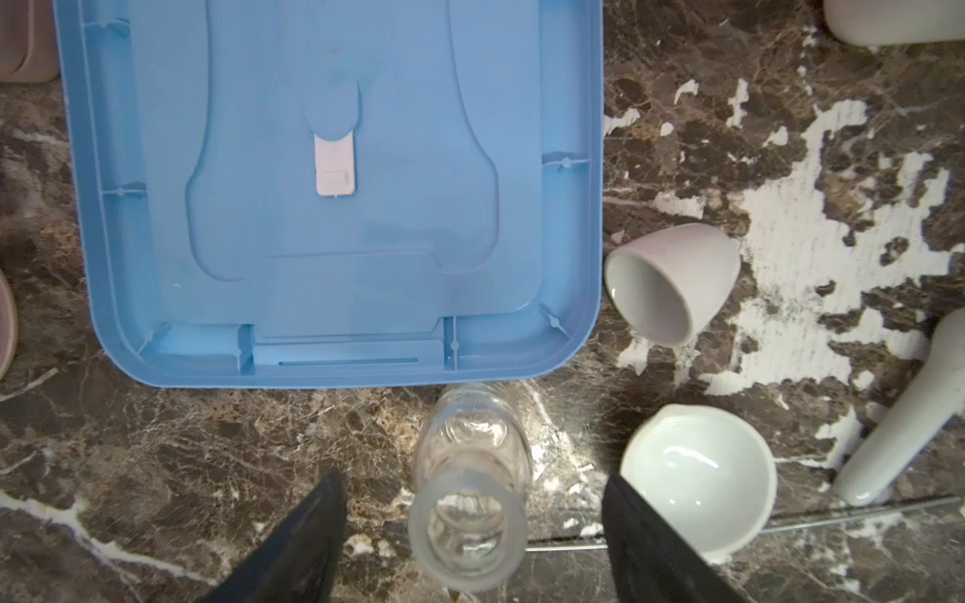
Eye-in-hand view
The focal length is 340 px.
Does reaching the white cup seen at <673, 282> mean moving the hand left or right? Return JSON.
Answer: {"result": "right"}
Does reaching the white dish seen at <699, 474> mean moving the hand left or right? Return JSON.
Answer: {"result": "right"}
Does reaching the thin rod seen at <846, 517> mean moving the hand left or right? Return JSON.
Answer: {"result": "right"}
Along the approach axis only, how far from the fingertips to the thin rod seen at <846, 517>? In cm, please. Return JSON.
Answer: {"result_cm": 4}
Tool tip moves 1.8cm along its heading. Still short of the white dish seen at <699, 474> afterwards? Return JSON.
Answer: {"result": true}
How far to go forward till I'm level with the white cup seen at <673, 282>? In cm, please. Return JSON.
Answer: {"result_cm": 5}
